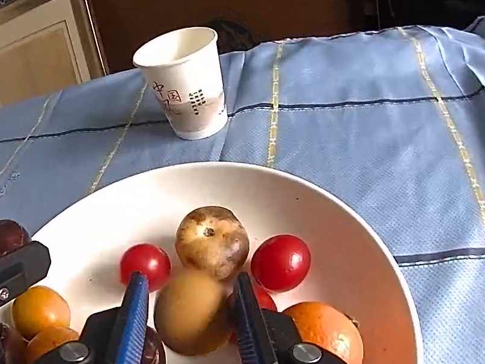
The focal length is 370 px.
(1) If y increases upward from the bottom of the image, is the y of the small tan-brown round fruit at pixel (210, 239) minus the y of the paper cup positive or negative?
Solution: negative
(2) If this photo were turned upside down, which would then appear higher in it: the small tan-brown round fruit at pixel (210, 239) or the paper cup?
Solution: the small tan-brown round fruit
